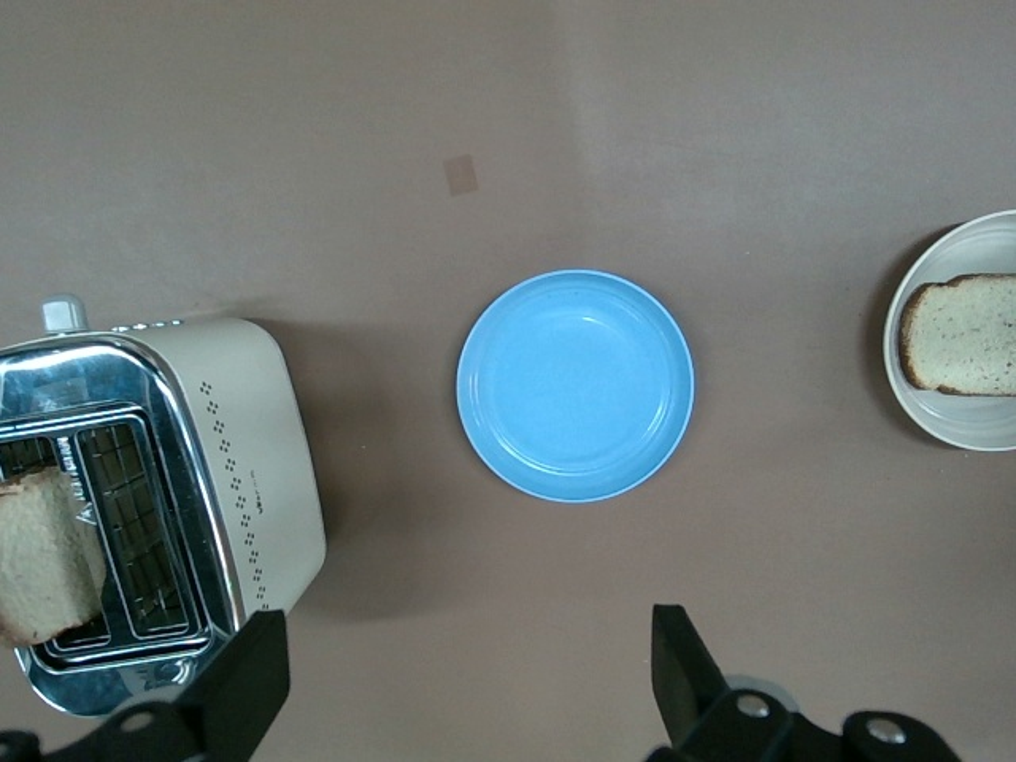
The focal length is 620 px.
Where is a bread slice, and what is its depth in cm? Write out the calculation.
Location: (958, 326)
Edges: (957, 278), (957, 394)
Span in the image = 394 - 278 = 116 px
True span: about 9.7 cm
Distance from the camera = focal length * true span / span in the image = 620 * 9.7 / 116 = 51.8 cm
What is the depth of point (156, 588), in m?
0.400
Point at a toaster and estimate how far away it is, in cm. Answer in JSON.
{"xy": [167, 419], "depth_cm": 36.5}
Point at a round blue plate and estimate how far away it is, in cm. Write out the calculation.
Location: (577, 377)
Edges: (457, 385), (692, 385)
Span in the image = 692 - 457 = 235 px
True span: about 19.8 cm
Distance from the camera = focal length * true span / span in the image = 620 * 19.8 / 235 = 52.2 cm
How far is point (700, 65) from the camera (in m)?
0.493
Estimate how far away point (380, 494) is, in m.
0.561
